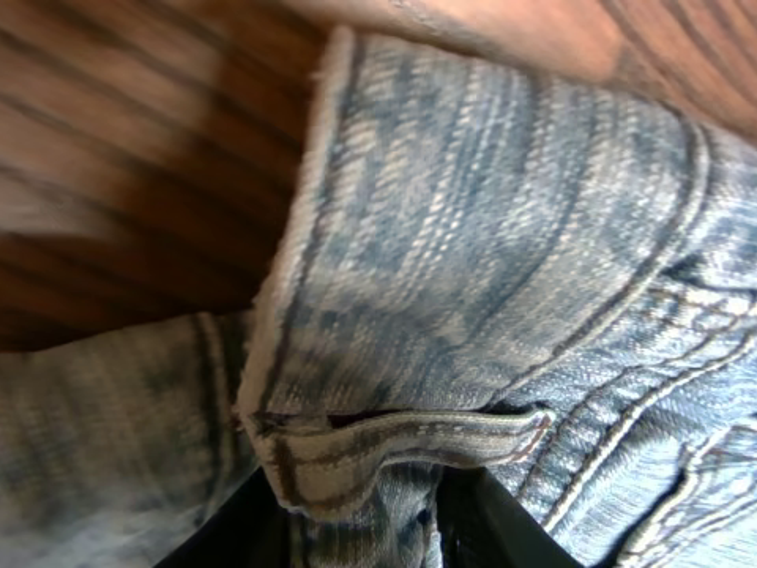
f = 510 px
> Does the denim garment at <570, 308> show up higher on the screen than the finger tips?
Yes.
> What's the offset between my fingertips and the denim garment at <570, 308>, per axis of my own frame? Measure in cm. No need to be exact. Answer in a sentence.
That's 3 cm right, 3 cm up and 1 cm forward.
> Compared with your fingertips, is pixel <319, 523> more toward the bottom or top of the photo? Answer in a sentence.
Pixel <319, 523> is nearer the bottom of the photo than the fingertips.
